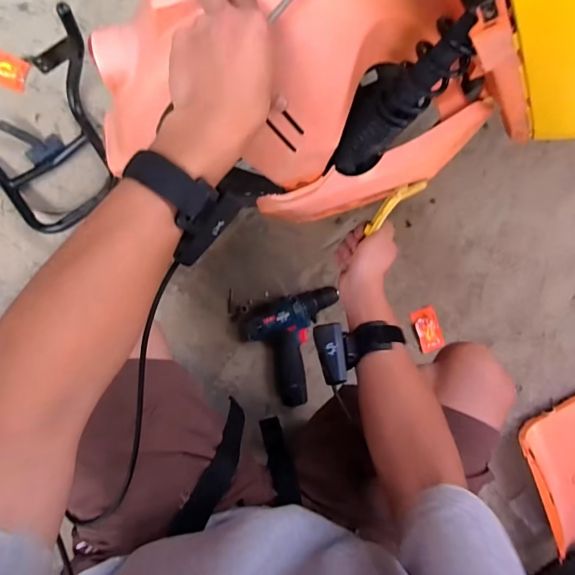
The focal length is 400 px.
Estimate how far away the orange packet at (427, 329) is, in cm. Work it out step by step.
Edges: (420, 308), (435, 352)
Real size ≈ 9.2 cm
Size in pixels = √((435 − 420)² + (352 − 308)²) = 46 px
Distance from the camera = focal length × real size ÷ size in pixels = 400 × 9.2 ÷ 46 = 80.0 cm
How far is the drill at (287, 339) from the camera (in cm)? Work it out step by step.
Edges: (290, 294), (290, 407)
Real size ≈ 21.1 cm
Size in pixels = 407 − 294 = 113 px
Distance from the camera = focal length × real size ÷ size in pixels = 400 × 21.1 ÷ 113 = 74.7 cm
